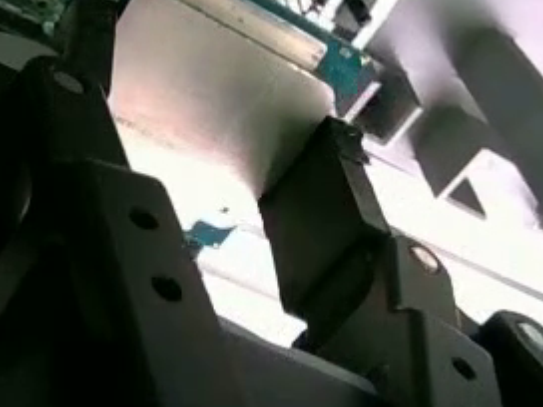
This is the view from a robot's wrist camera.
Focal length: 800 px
Operator: how far past the spot at (x=540, y=168) is the spot at (x=396, y=82), depth-wise
[cm]
Robot: 6.9 centimeters
Operator: Give the depth of the spot at (x=454, y=168) relative to the camera. [cm]
Robot: 42.3 centimeters
Operator: Is the spot at (x=520, y=216) less than 100 centimeters from the camera? Yes or no?
Robot: yes
Operator: What is the distance between the spot at (x=454, y=168) and the spot at (x=396, y=82), measured point to point, in cm?
Robot: 5.4 centimeters
Operator: Tell me how far into the scene the spot at (x=110, y=134) sits, measured from the camera. [cm]
Robot: 10.0 centimeters
Operator: Length of the straight line joining the spot at (x=540, y=168) and the spot at (x=110, y=134), in cm?
Robot: 27.0 centimeters
Operator: How far away does the spot at (x=80, y=240) sit from the point where this was shot, in cm?
Robot: 8.0 centimeters
